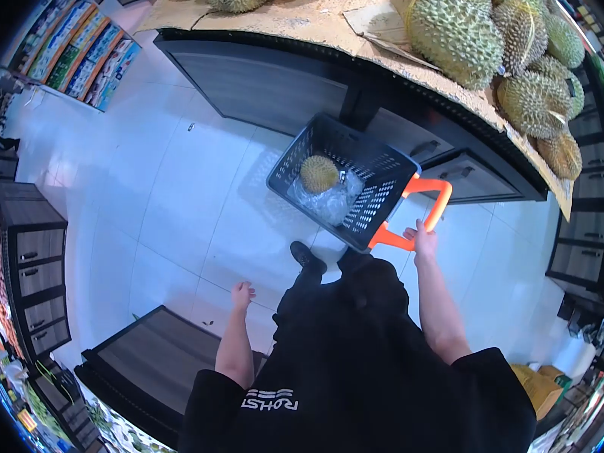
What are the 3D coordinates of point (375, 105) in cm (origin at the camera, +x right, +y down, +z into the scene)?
(23.0, -38.9, 64.2)

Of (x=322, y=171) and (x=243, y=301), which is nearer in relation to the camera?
(x=243, y=301)

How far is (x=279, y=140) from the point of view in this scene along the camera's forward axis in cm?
131.5

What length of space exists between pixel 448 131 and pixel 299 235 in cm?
95.0

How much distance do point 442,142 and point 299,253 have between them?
919 millimetres

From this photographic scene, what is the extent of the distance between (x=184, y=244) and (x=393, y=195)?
4.029 feet

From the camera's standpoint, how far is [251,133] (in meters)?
1.304

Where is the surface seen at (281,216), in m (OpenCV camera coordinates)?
(-0.117, -0.057, 1.335)

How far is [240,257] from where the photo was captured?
135.4 cm

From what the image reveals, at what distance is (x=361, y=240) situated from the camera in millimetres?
819

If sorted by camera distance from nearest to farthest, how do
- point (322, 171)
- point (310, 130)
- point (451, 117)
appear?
point (451, 117)
point (310, 130)
point (322, 171)

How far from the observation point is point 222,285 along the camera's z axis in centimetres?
135.0

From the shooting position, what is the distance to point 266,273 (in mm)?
1344

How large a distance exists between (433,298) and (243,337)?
418 millimetres

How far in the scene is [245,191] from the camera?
134.8 cm

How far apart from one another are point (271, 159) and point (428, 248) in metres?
1.091

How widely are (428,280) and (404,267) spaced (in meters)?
0.307

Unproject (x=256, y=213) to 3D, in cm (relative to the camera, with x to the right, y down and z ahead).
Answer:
(-26.5, -7.7, 134.4)

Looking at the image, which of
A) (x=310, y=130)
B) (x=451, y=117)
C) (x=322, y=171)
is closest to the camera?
(x=451, y=117)

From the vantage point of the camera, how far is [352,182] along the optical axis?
1.160m

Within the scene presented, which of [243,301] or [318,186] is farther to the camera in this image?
[318,186]

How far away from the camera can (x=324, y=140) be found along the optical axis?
109.0 centimetres
